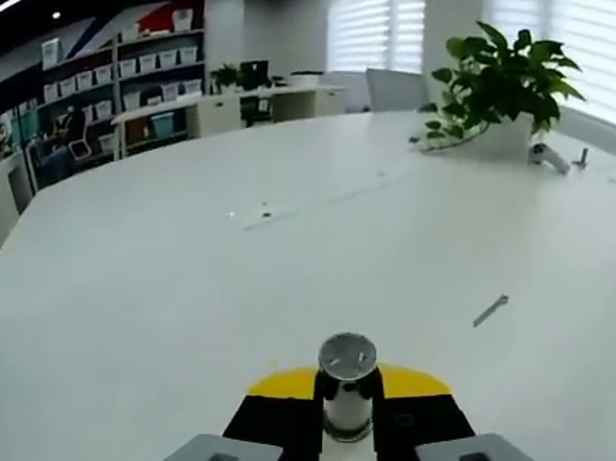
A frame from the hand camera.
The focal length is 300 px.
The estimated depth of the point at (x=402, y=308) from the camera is 9.1 in.
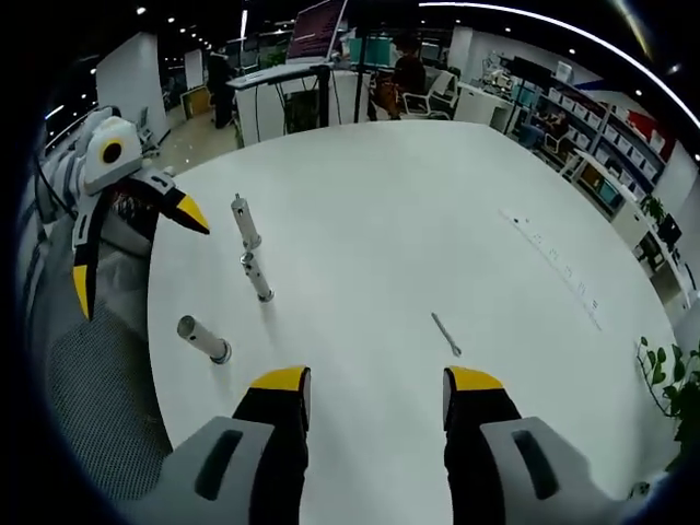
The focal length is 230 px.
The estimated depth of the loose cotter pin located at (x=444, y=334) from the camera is 8.6 in.
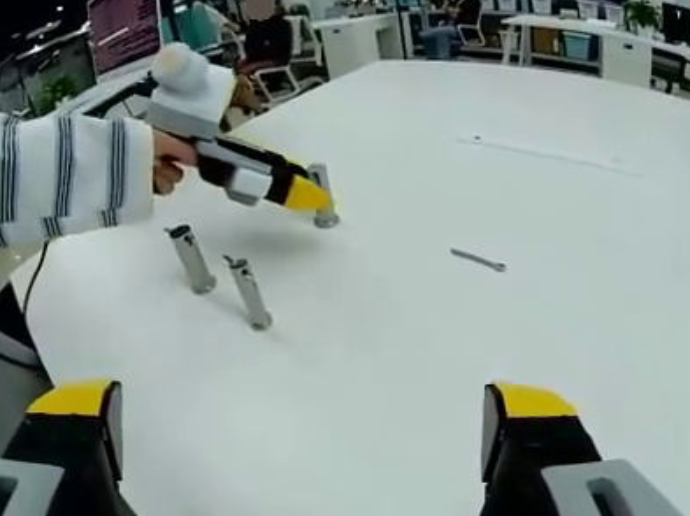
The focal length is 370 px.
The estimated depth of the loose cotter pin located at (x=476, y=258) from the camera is 12.6 in.
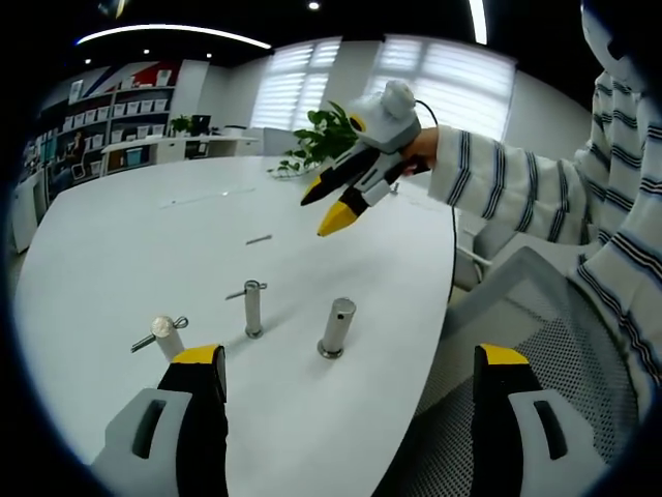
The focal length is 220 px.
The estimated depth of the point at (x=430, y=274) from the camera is 16.1 in.
